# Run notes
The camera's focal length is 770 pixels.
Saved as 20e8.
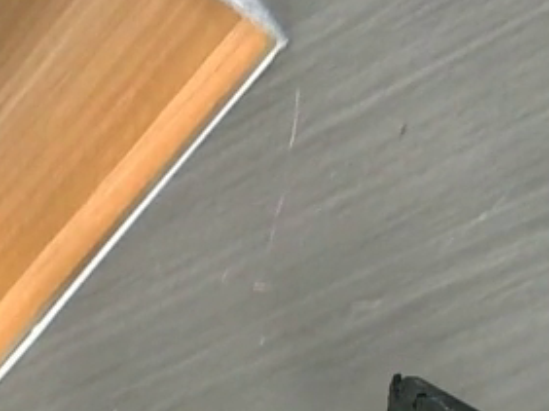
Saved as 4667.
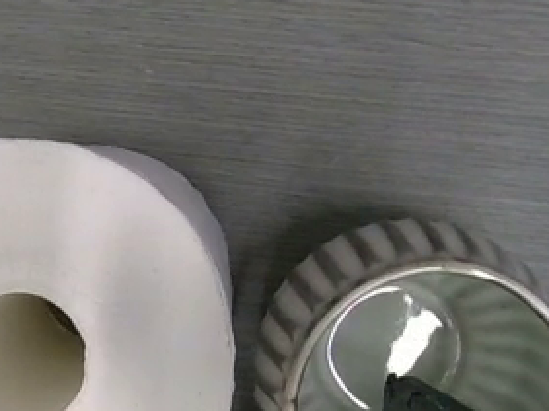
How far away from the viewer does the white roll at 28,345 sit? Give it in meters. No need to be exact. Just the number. 0.21
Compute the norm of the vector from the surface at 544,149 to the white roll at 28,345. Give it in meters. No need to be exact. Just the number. 0.20
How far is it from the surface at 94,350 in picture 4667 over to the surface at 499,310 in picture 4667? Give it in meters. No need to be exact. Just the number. 0.14
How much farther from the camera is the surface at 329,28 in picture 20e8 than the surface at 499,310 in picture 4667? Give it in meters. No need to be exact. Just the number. 0.11
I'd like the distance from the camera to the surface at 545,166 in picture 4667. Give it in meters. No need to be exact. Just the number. 0.29
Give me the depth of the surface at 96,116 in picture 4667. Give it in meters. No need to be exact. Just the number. 0.28
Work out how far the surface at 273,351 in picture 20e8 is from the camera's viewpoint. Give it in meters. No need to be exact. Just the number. 0.34
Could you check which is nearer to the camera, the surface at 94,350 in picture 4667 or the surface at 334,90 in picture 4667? surface at 94,350 in picture 4667
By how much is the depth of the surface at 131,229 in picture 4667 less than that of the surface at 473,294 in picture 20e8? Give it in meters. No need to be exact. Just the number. 0.13
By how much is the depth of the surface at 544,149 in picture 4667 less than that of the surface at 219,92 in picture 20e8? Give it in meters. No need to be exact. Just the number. 0.07
